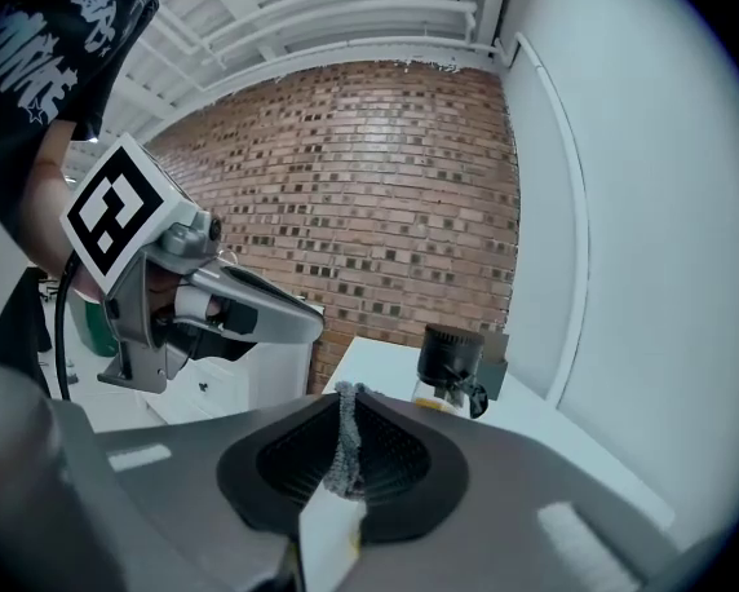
> For this image, is the spot at pixel (217, 327) less than 5 cm away from the camera?
No
> For this image, is the spot at pixel (310, 286) less than 40 cm away from the camera?
No
> For this image, is the spot at pixel (187, 400) less than 110 cm away from the camera?
Yes
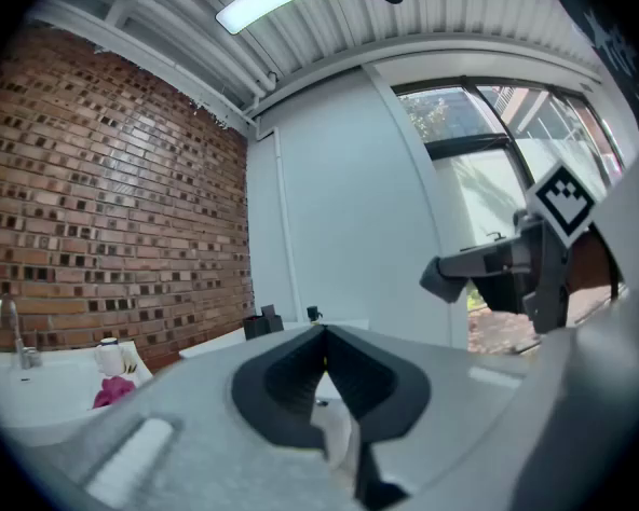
> For this image, is the spot at pixel (314, 229) less than 200 cm away from the camera?
Yes
> For this image, is the spot at pixel (331, 135) less than 220 cm away from the camera?
Yes
> For this image, is the spot at pixel (389, 242) less than 200 cm away from the camera?
Yes
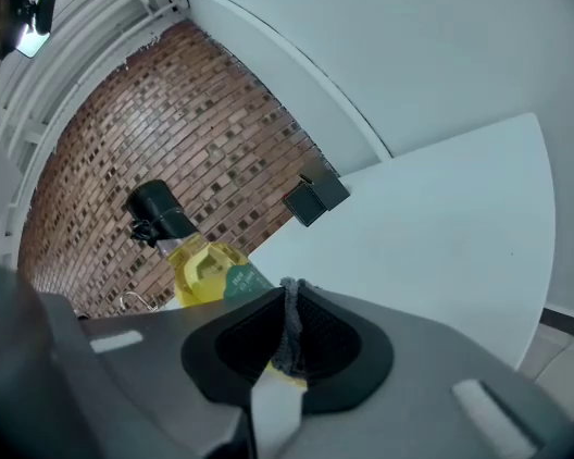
> For this image, is the spot at pixel (258, 136) less than 130 cm away from the camera?
Yes
> For this image, is the spot at pixel (216, 284) less than 20 cm away from the camera?
Yes
> For this image, is the spot at pixel (399, 140) less than 20 cm away from the camera?
No
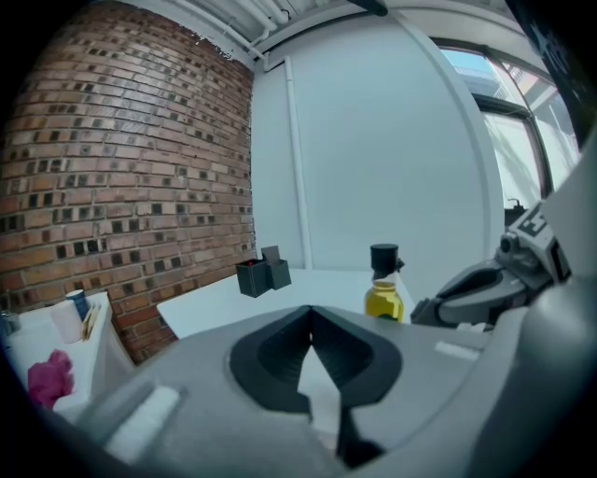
> For this image, is the spot at pixel (286, 267) less than 42 cm away from the camera?
No
> For this image, is the spot at pixel (364, 227) less than 36 cm away from the camera?
No
> For this image, is the spot at pixel (349, 118) less than 40 cm away from the camera?
No
